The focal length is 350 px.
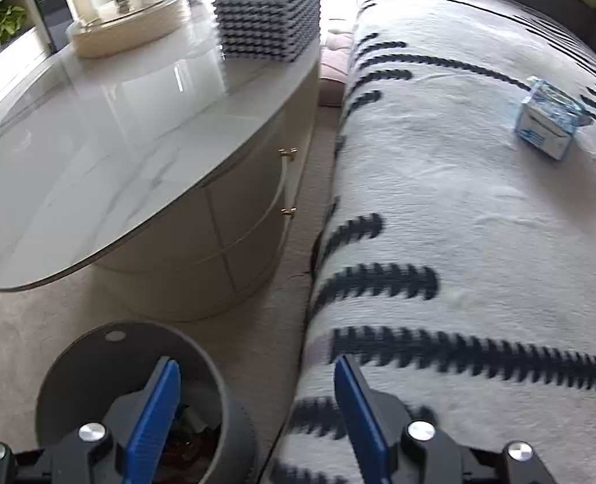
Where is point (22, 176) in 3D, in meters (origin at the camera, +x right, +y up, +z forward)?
(-0.330, 0.090, 0.327)

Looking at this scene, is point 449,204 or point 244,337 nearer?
point 449,204

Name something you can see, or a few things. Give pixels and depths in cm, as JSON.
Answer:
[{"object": "grey bin", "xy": [93, 373], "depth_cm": 36.0}]

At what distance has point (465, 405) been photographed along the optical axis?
0.173 meters

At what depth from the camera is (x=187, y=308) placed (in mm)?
595

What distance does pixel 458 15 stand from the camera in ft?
1.735

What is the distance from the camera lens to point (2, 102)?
1.317 meters

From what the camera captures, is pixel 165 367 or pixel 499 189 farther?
pixel 499 189

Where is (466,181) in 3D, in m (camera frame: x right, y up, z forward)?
(0.149, 0.055, 0.282)

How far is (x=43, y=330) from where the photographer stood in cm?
61.3

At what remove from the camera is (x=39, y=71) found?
148.5 cm

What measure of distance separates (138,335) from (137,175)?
18.6cm

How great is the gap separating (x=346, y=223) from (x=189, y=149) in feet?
0.570

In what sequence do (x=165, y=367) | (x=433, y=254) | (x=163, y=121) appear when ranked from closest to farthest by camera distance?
(x=165, y=367) < (x=433, y=254) < (x=163, y=121)

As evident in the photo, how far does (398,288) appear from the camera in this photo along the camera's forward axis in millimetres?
225

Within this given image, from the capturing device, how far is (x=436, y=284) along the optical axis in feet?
0.731

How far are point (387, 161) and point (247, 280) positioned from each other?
39.4 cm

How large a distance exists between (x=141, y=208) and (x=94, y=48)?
1.437 ft
